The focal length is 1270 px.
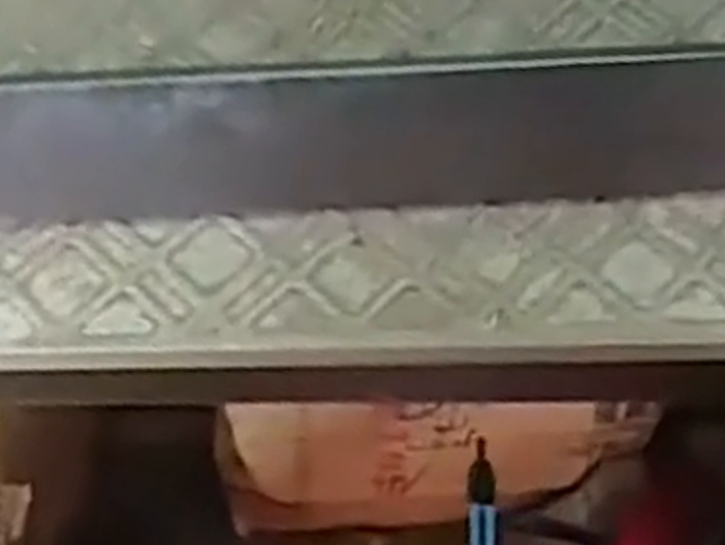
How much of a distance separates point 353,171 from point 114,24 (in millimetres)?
89

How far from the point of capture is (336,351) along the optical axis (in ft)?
1.025

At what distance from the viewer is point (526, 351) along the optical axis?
0.308 metres

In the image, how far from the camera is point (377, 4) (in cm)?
36.3

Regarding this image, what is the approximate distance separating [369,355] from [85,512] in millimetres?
743

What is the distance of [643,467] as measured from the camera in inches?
38.11

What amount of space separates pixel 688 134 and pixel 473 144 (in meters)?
0.056

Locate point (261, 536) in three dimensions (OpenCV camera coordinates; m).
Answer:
(-0.083, 0.219, 1.074)

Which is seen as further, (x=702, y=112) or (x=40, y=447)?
(x=40, y=447)

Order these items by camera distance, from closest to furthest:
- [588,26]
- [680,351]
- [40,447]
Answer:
[680,351]
[588,26]
[40,447]

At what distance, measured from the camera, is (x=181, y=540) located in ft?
3.411

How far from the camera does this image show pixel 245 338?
312 mm

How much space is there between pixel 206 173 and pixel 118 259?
0.101 ft

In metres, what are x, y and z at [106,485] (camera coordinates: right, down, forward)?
(-0.203, 0.169, 1.037)

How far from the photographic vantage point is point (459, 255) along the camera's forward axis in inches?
12.59

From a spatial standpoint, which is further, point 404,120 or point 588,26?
point 588,26

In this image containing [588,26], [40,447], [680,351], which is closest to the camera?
[680,351]

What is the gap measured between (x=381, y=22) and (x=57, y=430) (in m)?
0.651

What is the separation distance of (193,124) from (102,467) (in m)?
0.764

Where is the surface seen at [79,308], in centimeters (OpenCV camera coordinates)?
(-6.9, 0.9, 31.7)

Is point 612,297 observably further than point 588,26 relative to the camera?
No

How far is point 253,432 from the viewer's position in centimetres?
95.7

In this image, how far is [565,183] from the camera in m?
0.326
